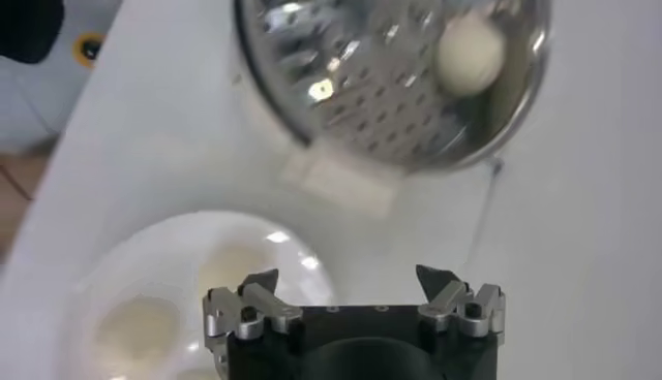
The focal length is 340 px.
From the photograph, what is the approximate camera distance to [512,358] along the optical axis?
23.57 inches

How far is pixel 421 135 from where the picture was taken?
367mm

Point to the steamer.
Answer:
[392, 84]

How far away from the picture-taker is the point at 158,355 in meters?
0.40

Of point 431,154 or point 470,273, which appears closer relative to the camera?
point 431,154

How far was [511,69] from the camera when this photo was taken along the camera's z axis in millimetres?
357

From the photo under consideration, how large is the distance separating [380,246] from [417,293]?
4.07 inches

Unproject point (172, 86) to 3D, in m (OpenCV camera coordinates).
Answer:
(-0.195, -0.129, 0.409)

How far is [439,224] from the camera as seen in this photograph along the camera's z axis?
21.83 inches

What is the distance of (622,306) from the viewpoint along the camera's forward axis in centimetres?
71.1

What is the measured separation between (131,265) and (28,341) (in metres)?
0.12

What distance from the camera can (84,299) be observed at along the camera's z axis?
0.36 m

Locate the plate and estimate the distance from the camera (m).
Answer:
(185, 289), 0.411 m

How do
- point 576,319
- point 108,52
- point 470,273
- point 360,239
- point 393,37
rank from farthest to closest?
point 576,319, point 470,273, point 360,239, point 108,52, point 393,37

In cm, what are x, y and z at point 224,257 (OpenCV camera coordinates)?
(-13.6, 7.9, 42.5)

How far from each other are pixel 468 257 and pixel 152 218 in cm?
47.8

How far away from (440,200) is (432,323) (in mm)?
427

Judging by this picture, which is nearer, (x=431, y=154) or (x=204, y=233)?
(x=431, y=154)

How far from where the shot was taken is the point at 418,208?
0.54m
